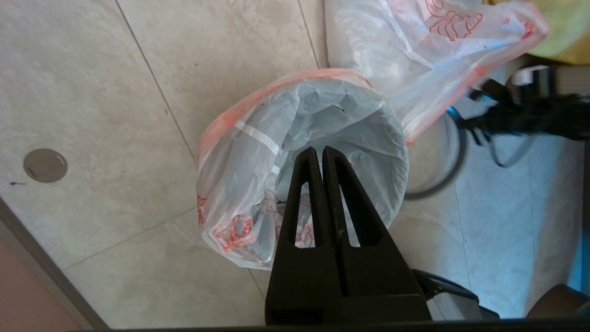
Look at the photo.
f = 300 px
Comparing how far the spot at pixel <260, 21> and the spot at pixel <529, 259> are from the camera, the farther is the spot at pixel <529, 259>.
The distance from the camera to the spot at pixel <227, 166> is 325 mm.
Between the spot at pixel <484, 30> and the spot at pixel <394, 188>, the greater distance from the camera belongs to the spot at pixel <484, 30>.
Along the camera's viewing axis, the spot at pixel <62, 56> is 494 mm out.
